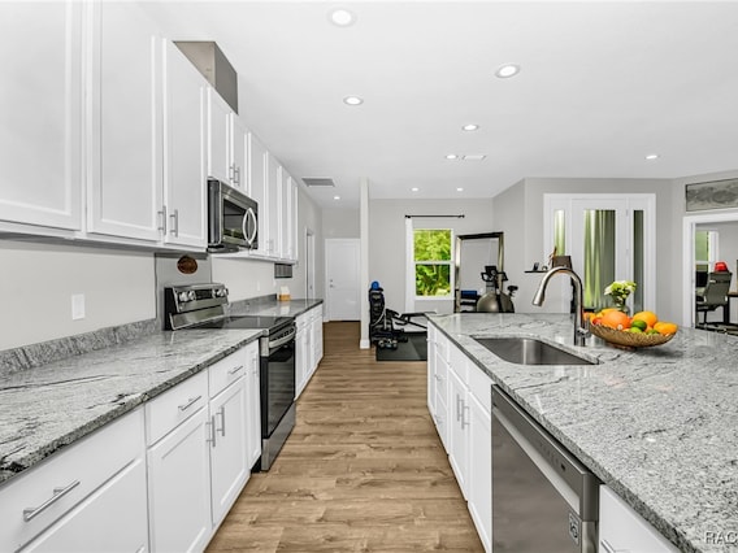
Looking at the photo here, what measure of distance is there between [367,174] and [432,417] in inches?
143

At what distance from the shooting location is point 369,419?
311 cm

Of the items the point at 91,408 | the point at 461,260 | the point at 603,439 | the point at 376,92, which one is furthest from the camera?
the point at 461,260

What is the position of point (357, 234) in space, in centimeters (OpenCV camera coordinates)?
(-24, -98, 865)

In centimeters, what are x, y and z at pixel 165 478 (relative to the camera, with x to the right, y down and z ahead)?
(-71, 70, 134)

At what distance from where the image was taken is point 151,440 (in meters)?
1.25

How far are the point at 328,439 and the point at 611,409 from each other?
223cm

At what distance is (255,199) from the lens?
3121 mm

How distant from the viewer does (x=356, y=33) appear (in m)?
2.14

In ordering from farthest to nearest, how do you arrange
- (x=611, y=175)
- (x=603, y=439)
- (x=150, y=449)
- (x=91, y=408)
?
(x=611, y=175) → (x=150, y=449) → (x=91, y=408) → (x=603, y=439)

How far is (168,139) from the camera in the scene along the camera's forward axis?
6.00 feet

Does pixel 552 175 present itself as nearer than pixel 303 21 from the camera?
No

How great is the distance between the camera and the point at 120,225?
148 centimetres

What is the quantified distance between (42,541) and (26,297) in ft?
3.15

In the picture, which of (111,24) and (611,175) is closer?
(111,24)

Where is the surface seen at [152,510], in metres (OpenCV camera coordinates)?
(-0.71, 0.77, 1.26)

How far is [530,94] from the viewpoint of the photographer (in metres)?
2.88

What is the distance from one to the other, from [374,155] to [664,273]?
4796 millimetres

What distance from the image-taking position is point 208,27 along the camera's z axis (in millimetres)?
2140

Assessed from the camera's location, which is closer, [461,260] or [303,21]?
[303,21]

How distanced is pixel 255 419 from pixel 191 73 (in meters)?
1.96

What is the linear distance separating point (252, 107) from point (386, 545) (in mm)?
3190

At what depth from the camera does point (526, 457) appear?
105 centimetres
